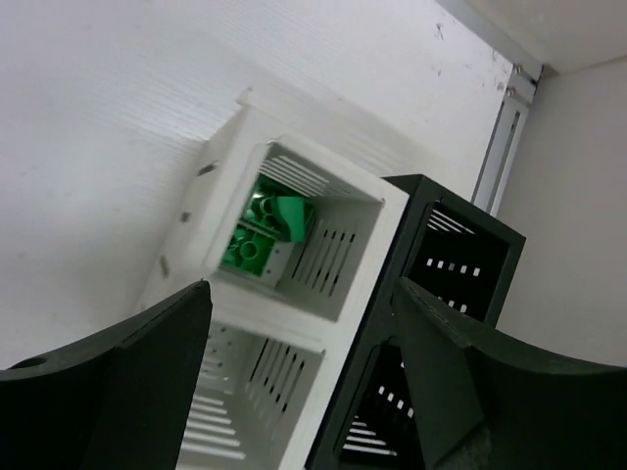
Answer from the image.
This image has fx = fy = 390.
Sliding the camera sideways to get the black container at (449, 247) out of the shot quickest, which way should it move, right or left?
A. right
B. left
B. left
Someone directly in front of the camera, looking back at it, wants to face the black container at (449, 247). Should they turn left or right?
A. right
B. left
B. left
